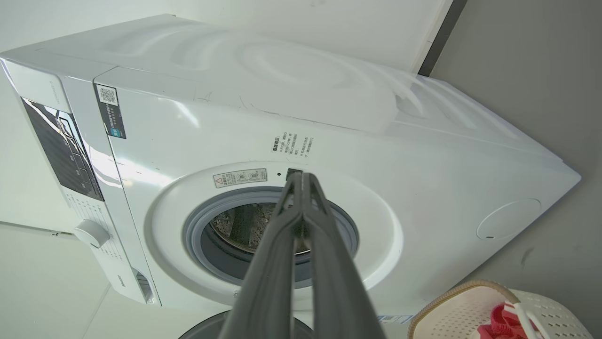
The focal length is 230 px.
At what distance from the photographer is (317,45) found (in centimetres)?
76.5

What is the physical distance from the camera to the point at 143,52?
331 mm

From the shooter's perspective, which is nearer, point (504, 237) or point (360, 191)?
point (360, 191)

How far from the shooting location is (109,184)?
34.2 cm

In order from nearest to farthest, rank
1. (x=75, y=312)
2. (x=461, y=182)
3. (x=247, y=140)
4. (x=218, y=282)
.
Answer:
(x=247, y=140)
(x=461, y=182)
(x=218, y=282)
(x=75, y=312)

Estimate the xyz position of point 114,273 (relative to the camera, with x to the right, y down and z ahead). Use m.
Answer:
(-0.415, 0.239, 0.509)

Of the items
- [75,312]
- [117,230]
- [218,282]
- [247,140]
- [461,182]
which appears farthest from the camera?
[75,312]

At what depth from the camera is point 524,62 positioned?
1.654 feet

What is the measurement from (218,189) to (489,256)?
22.32 inches

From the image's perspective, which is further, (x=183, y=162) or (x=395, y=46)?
(x=395, y=46)

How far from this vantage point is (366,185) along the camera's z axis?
34.5 cm

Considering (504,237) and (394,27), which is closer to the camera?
(504,237)

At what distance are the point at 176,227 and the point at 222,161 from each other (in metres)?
0.204

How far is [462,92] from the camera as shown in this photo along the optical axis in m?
0.676

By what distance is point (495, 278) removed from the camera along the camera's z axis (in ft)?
1.577

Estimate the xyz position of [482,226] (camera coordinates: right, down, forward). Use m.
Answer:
(0.335, 0.109, 0.418)

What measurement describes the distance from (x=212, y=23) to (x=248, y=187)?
24.09 inches

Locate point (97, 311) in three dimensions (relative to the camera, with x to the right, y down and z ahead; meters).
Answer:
(-0.832, 0.595, 0.914)

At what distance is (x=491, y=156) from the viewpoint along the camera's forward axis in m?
0.329

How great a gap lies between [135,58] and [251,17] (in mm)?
510

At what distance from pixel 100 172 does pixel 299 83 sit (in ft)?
1.075

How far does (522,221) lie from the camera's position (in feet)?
1.359

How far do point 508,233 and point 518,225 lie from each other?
0.025 metres
